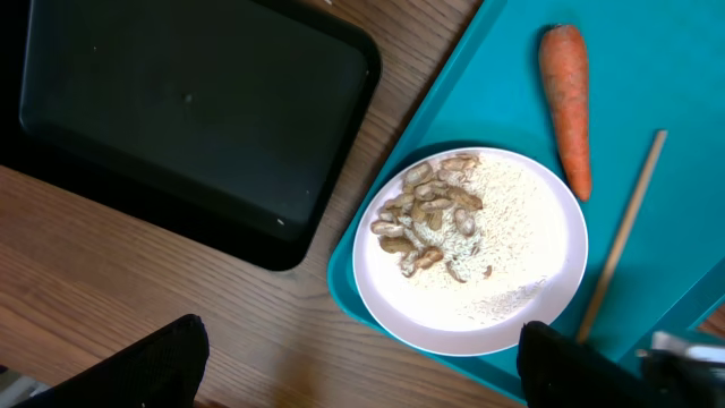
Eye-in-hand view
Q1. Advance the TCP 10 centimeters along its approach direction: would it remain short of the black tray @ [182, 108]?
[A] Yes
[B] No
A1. A

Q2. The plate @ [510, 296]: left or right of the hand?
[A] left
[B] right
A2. B

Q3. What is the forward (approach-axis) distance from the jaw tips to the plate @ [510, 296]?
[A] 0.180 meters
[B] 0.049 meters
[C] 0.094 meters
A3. A

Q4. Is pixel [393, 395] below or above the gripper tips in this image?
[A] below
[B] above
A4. A

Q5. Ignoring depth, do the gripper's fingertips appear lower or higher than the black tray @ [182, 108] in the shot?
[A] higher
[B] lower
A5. B

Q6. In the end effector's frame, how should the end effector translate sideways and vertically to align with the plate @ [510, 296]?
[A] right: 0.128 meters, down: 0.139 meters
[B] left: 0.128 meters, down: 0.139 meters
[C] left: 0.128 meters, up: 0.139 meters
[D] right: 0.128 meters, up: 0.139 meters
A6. A

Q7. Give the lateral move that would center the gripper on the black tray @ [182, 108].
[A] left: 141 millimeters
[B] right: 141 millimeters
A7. A

